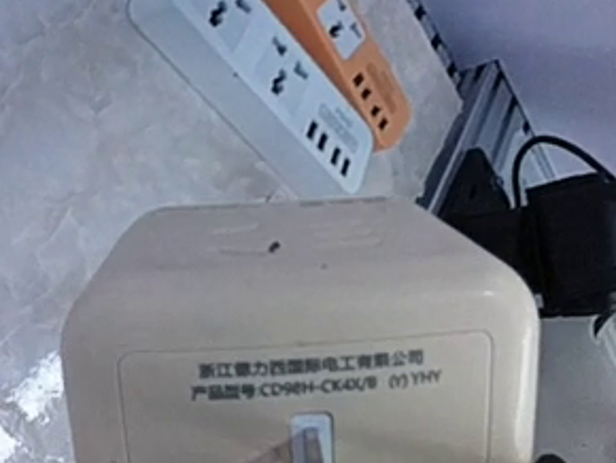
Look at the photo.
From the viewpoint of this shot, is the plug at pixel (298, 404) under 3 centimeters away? nope
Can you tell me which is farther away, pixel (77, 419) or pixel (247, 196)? pixel (247, 196)
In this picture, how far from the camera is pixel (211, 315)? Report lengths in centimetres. 8.0
